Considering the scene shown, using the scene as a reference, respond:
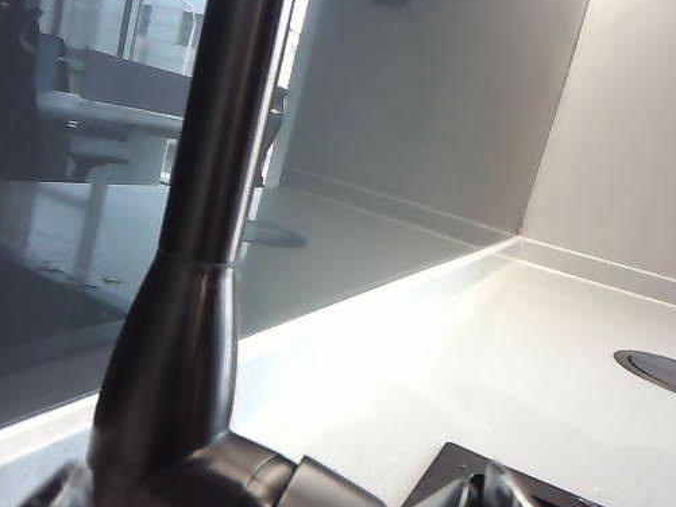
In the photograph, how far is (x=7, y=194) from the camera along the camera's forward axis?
0.226 meters

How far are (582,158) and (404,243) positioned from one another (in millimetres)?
667

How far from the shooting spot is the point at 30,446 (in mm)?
231

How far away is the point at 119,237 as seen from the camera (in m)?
0.285

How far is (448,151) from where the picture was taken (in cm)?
69.1

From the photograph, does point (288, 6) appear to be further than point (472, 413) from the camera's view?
No

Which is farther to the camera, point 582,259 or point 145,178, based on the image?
point 582,259

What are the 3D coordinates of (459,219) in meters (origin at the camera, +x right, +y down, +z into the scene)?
(0.160, -0.046, 0.806)

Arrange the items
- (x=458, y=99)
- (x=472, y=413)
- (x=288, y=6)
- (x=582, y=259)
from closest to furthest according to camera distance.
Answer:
(x=288, y=6) < (x=472, y=413) < (x=458, y=99) < (x=582, y=259)

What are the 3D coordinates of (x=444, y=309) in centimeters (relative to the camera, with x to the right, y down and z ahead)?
(13.7, 7.2, 78.8)

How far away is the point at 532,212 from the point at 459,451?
34.36 inches

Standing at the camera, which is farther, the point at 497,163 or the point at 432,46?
the point at 497,163

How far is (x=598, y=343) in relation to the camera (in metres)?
0.782

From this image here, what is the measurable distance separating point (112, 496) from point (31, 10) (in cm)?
16.4

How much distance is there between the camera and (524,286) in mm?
1040

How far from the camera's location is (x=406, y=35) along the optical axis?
511 millimetres

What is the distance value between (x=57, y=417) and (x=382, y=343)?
1.249ft

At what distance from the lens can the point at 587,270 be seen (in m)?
1.161

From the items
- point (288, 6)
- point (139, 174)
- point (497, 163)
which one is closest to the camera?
point (288, 6)

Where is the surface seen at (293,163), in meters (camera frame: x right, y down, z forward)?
(-0.030, -0.060, 0.410)

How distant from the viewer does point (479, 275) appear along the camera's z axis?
97.0cm

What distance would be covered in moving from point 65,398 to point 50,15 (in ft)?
0.528

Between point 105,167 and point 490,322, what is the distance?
1.951 feet
